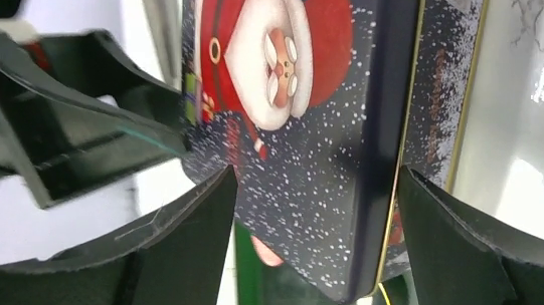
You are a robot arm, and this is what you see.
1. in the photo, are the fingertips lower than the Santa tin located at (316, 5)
Yes.
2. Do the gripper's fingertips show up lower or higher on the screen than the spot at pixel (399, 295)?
Higher.
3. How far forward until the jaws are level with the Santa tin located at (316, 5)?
42mm.
